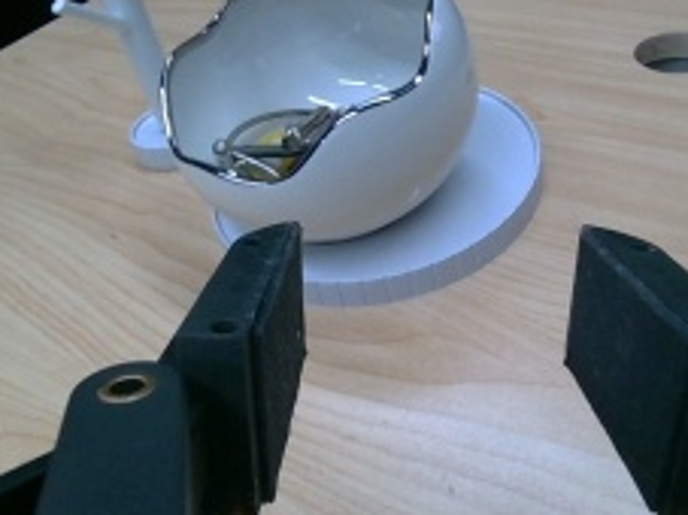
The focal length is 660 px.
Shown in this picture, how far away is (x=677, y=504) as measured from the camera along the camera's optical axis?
0.249ft

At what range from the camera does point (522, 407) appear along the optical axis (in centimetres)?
23.4

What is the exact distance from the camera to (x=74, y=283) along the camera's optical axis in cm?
34.3

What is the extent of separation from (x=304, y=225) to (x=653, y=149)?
7.20 inches

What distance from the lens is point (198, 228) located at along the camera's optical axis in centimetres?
35.2

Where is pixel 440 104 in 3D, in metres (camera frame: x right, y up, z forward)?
(0.036, 0.057, 0.243)

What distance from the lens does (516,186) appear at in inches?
11.79

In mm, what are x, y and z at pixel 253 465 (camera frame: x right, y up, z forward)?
(-10, -24, 77)

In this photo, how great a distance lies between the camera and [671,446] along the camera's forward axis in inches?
2.90

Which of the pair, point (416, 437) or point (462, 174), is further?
point (462, 174)

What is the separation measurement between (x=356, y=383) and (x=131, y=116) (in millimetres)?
291

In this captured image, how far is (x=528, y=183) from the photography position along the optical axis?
299 millimetres

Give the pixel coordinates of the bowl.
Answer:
[328,119]

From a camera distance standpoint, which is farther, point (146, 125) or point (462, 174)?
point (146, 125)

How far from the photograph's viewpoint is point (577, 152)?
0.328 meters

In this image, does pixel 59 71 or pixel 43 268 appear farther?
pixel 59 71

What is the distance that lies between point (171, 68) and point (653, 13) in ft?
1.008

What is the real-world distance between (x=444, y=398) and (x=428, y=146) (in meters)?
0.094
